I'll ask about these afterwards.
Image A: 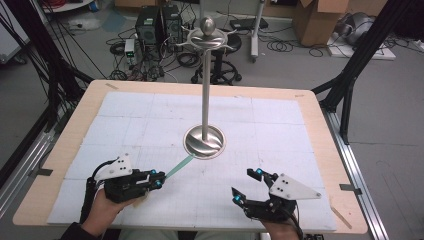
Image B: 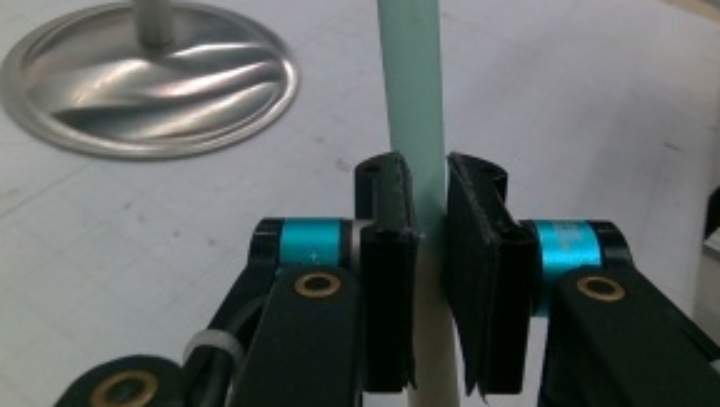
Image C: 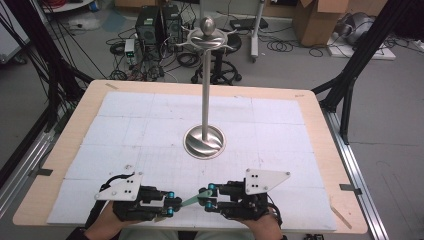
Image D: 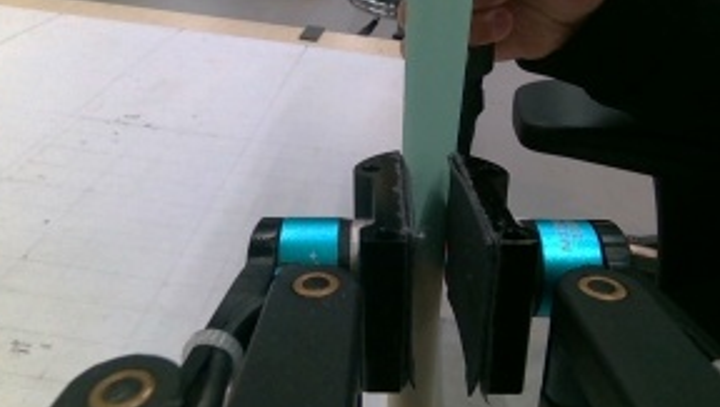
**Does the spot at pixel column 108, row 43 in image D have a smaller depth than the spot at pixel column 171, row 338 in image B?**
no

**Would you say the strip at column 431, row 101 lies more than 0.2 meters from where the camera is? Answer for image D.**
no

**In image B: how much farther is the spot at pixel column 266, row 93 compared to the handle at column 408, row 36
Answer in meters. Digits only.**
0.166

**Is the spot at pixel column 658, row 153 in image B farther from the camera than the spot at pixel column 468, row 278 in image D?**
yes

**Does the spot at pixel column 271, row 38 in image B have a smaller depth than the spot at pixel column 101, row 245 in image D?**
no

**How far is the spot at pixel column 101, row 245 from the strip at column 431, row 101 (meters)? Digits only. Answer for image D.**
0.232

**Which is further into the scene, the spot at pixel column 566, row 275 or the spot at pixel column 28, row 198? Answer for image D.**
spot at pixel column 28, row 198

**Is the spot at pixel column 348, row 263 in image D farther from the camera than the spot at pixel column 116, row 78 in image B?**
no

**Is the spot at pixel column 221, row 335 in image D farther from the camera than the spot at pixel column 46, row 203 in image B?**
no

